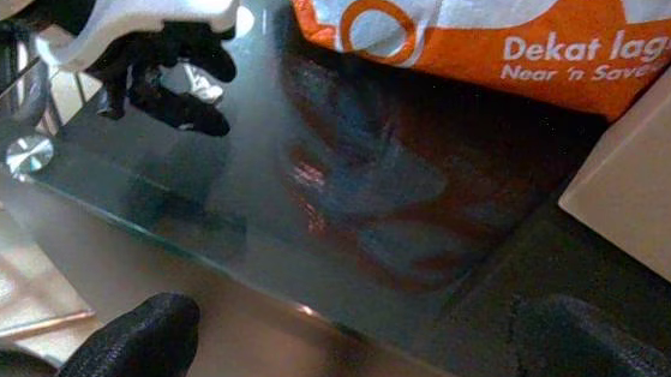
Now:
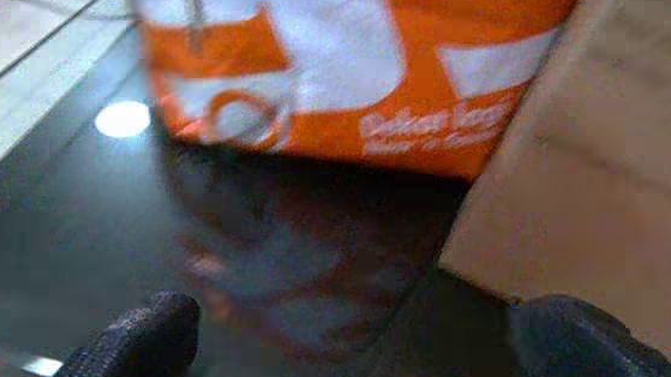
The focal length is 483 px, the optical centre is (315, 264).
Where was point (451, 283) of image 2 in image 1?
[564, 227]
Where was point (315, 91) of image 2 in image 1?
[460, 5]
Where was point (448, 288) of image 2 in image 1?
[559, 232]
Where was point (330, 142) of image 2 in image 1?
[464, 62]
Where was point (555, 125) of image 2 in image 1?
out of view
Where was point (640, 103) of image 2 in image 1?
out of view
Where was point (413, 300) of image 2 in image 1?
[519, 238]
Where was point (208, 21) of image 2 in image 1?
out of view
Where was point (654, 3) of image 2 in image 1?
out of view
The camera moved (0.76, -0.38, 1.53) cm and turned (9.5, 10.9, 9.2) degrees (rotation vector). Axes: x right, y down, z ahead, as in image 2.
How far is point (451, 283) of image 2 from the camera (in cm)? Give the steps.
Match in image 1: (564, 227)
Lens distortion: small
Without the rotation = (564, 227) rotated by (-9.5, -10.9, -9.2) degrees = (454, 278)
Shift in y = 278 − 283 = -5 px, too small to triangulate
Estimated depth ≈ 32.8 cm
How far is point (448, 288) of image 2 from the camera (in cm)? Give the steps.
Match in image 1: (559, 232)
Lens distortion: small
Without the rotation = (559, 232) rotated by (-9.5, -10.9, -9.2) degrees = (451, 283)
Shift in y = 283 − 288 = -5 px, too small to triangulate
Estimated depth ≈ 32.5 cm
